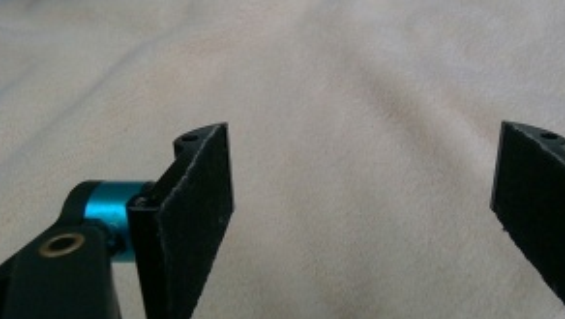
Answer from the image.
> Would the spot at (473,302) be farther from the viewpoint than the spot at (544,29)?
no
> Depth check: which is nearer the camera, the spot at (422,184) or the spot at (80,217)?
the spot at (80,217)
> which one closer to camera, the spot at (374,51) or the spot at (293,294)?
the spot at (293,294)
> Estimate the camera's range to the spot at (109,91). (in meters) Roughly is fine.
0.23 meters
> Estimate the real-world distance between the spot at (544,29) and the spot at (80,217). (in meters) Roughly is fine.
0.22 meters
